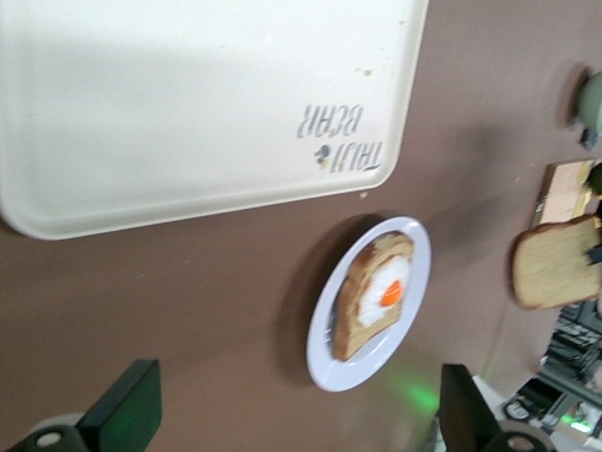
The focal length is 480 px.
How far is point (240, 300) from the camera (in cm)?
43.8
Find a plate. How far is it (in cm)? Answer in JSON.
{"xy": [334, 375], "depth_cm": 54.3}
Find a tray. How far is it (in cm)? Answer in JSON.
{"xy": [193, 62], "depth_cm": 32.6}
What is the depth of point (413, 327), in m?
0.73
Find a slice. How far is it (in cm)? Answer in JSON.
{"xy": [369, 303], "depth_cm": 51.8}
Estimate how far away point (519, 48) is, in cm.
69.3
